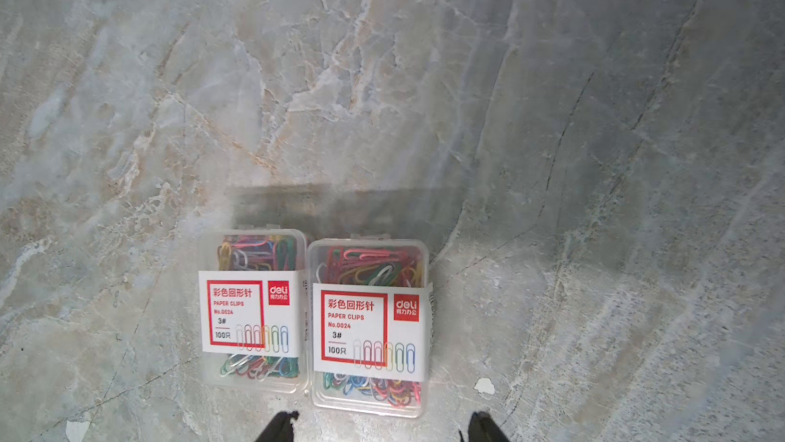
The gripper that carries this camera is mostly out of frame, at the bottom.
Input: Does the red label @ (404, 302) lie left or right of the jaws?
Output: Right.
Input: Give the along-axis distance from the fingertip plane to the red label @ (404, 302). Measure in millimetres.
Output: 44 mm.
